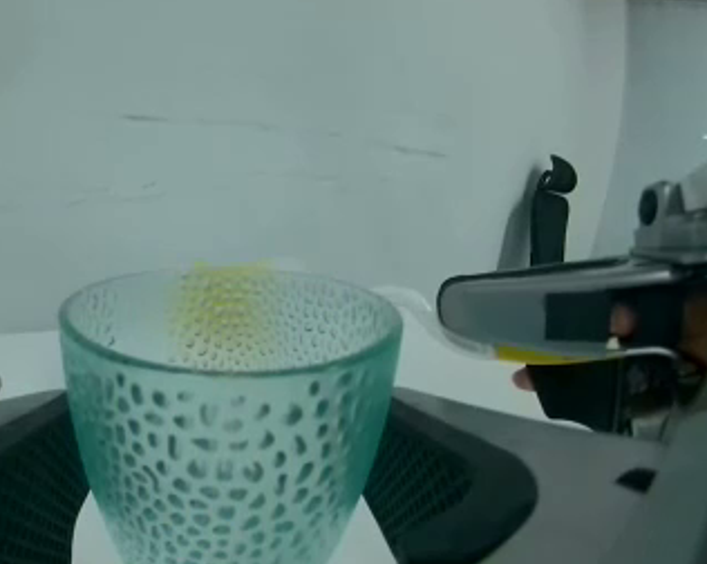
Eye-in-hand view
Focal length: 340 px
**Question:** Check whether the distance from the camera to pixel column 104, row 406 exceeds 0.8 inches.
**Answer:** Yes.

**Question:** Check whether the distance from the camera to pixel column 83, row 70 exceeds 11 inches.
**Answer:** Yes.

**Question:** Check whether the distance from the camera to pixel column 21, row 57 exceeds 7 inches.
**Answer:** Yes.

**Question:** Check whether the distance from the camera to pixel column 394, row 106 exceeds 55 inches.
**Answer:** No.

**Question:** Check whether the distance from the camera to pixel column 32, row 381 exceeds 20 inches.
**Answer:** No.

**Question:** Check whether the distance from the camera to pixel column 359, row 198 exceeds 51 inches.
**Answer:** No.

